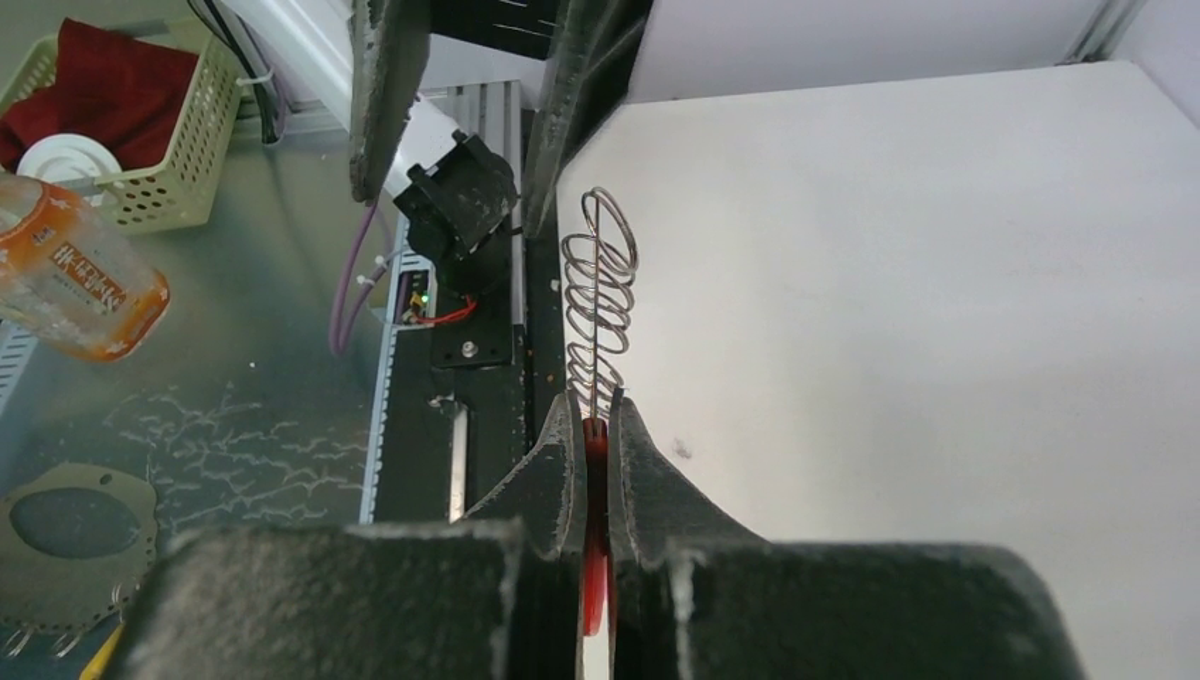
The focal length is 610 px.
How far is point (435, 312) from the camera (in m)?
0.562
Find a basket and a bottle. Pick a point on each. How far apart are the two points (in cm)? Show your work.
Basket: at (160, 197), depth ≈ 60.6 cm
Bottle: at (85, 296), depth ≈ 49.7 cm
Difference in the image plane ≈ 10.9 cm
Depth difference = 60.6 - 49.7 = 10.9 cm
Total distance = sqrt(difference in the image plane^2 + depth difference^2) = sqrt(10.9^2 + 10.9^2) = 15.4 cm
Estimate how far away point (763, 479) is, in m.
0.473
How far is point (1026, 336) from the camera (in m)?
0.529
